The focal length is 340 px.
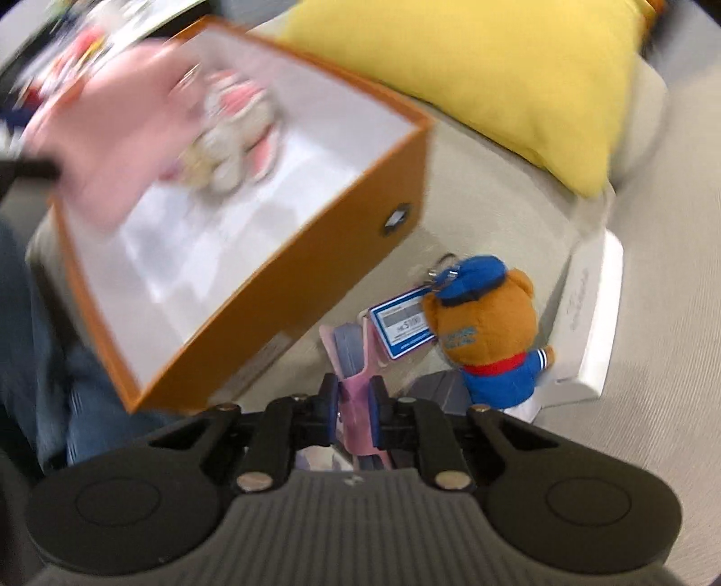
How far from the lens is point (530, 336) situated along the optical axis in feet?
0.677

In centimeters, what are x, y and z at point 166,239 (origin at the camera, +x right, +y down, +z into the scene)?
(-18.7, -6.4, 27.4)

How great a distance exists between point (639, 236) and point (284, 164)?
338 millimetres

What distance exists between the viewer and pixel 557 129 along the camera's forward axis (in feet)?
0.730

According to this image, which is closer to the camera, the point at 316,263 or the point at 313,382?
the point at 316,263

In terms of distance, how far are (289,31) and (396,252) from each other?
0.328 m

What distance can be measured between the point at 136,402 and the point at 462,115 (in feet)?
1.095

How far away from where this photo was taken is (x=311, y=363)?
0.250 meters

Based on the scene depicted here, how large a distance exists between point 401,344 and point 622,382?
0.164 metres

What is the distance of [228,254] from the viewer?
0.266 meters

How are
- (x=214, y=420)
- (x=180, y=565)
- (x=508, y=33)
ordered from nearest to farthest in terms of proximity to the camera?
(x=180, y=565) → (x=214, y=420) → (x=508, y=33)

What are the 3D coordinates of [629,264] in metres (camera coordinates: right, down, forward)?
(0.230, -0.037, 0.227)

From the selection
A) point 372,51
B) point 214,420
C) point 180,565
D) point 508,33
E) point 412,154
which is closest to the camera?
point 180,565

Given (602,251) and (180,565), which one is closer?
(180,565)

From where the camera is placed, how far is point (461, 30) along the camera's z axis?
8.57 inches

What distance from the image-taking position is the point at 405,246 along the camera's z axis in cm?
27.0

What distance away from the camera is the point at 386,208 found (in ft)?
0.641

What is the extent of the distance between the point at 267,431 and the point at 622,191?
417 mm

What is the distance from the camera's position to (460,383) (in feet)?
0.719

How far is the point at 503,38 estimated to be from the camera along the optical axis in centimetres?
20.6

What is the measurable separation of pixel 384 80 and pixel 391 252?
0.184 m

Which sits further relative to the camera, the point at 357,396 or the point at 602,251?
the point at 602,251

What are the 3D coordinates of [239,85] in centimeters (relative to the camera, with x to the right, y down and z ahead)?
(-11.5, -20.0, 24.2)
